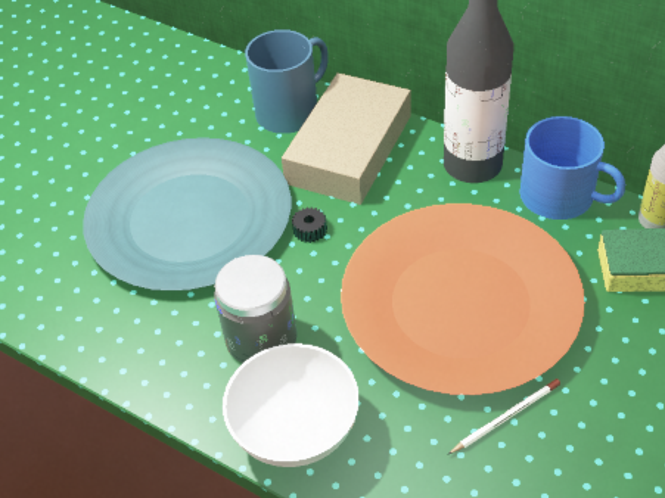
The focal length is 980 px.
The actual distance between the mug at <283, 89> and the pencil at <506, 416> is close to 51.3 cm.
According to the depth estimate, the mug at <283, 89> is 125.2 cm from the camera.
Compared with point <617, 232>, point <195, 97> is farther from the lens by 25.5 cm.
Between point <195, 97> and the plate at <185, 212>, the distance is 22.4 cm.
